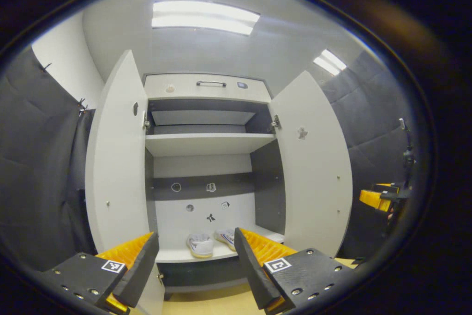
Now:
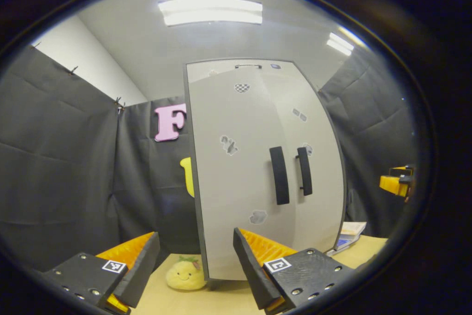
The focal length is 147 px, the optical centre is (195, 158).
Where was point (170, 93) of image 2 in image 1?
hidden
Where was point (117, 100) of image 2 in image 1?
[80, 102]
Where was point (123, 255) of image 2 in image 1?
on the gripper
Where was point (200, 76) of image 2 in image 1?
[156, 91]
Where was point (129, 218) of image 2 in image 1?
[81, 225]
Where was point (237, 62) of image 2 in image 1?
[201, 77]
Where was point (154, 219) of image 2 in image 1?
hidden
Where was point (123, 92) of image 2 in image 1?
[89, 93]
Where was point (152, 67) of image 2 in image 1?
hidden
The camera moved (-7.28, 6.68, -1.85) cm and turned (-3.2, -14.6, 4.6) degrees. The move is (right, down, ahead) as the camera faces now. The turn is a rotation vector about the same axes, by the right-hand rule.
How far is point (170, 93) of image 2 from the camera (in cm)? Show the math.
Match in image 1: hidden, so can't triangulate
Estimated depth ≈ 290.5 cm
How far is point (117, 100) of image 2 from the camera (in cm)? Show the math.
Match in image 1: (80, 102)
Lens distortion: too large to triangulate
Estimated depth ≈ 124.5 cm
